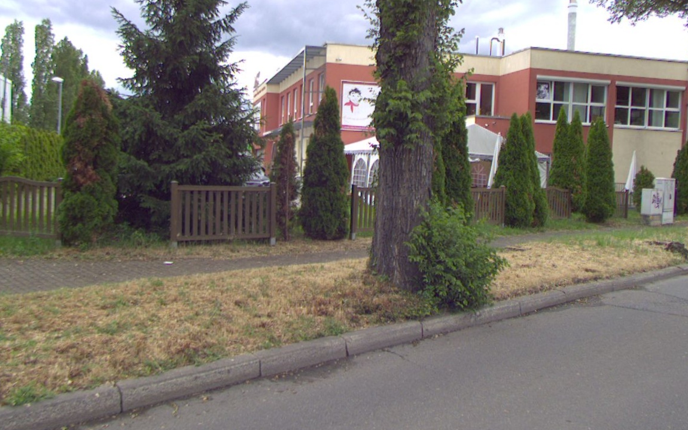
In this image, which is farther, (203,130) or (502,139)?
(502,139)

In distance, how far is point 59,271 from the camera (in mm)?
7675

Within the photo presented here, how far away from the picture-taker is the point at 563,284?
8568 mm

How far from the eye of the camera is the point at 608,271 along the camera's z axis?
962cm

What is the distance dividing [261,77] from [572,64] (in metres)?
22.4

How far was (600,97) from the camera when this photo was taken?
2883cm

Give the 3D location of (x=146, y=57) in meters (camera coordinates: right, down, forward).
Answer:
(-3.90, -3.00, 11.33)

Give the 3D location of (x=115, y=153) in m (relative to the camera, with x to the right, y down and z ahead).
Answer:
(-3.74, -0.97, 9.41)

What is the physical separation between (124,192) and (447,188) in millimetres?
7306

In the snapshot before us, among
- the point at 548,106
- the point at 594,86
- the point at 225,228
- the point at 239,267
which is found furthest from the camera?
the point at 548,106

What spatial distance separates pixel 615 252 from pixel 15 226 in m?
11.1

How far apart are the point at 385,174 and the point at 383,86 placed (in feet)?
3.09

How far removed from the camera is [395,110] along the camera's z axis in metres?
6.41

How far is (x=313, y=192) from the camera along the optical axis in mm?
11792

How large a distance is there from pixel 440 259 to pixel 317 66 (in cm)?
2313

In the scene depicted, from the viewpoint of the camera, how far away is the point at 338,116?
11935 millimetres

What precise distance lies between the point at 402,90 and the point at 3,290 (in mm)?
4848

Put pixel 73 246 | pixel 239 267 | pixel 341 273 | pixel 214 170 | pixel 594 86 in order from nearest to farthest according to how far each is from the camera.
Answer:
pixel 341 273 < pixel 239 267 < pixel 73 246 < pixel 214 170 < pixel 594 86

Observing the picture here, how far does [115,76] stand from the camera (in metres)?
12.0

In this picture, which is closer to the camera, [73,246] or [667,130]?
[73,246]

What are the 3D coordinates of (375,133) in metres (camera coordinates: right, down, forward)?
(0.33, -0.85, 6.38)

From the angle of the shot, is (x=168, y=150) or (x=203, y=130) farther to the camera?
(x=203, y=130)

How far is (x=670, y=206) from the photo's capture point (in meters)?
22.0
